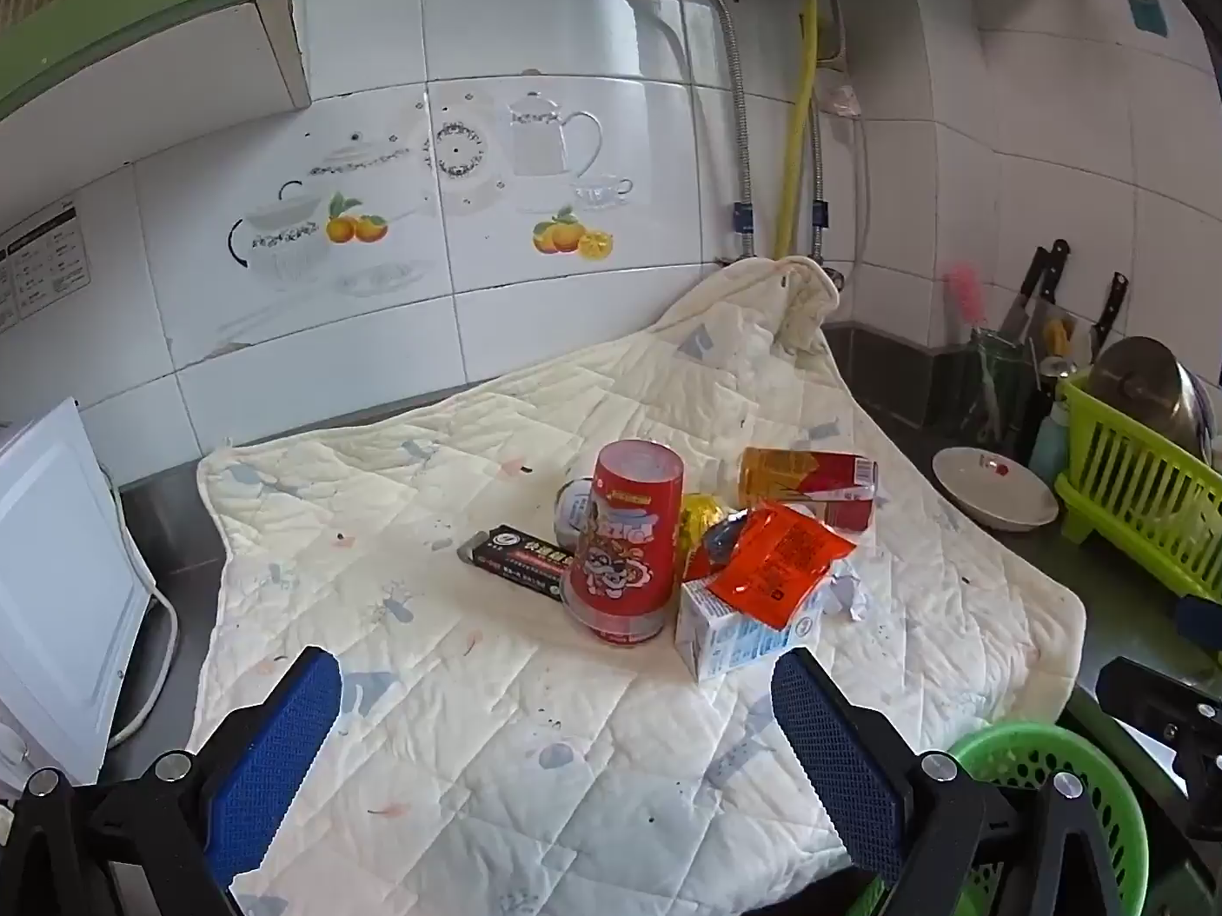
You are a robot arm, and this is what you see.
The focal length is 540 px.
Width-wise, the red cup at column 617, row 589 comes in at 6.4 centimetres.
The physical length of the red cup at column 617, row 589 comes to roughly 14.4 centimetres.
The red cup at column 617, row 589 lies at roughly 35.7 centimetres from the camera.
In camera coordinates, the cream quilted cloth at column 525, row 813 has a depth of 28.6 centimetres.
